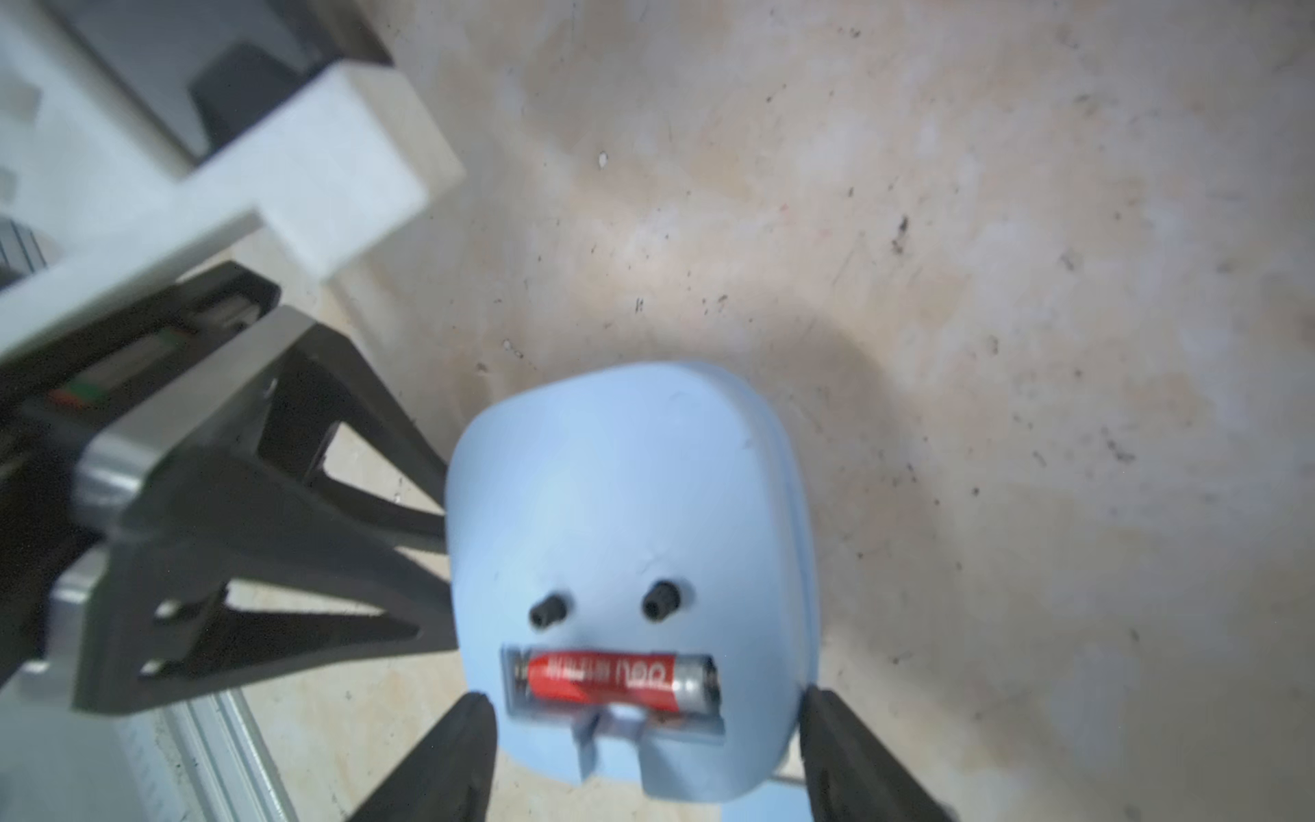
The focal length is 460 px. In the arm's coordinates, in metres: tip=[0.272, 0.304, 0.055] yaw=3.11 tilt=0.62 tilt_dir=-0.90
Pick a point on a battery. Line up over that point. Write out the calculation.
Battery: pixel (620, 679)
Where the gripper would land: (652, 698)
Error right in the picture ≈ -0.007 m
Error up in the picture ≈ 0.002 m
Picture right, in the arm's axes = (cos(yaw), sin(yaw)) = (cos(3.11), sin(3.11)) = (-1.000, 0.032)
Picture up, in the arm's axes = (-sin(yaw), cos(yaw)) = (-0.032, -1.000)
Move = error right * picture right + error up * picture up = -0.007 * (-1.000, 0.032) + 0.002 * (-0.032, -1.000) = (0.007, -0.002) m
Goal = tip + move = (0.272, 0.304) + (0.007, -0.002) = (0.279, 0.302) m
Length of the move = sqrt(0.007^2 + (-0.002)^2) = 0.007 m
Lined up to begin with (within 0.02 m)? 0.007 < 0.02, so yes
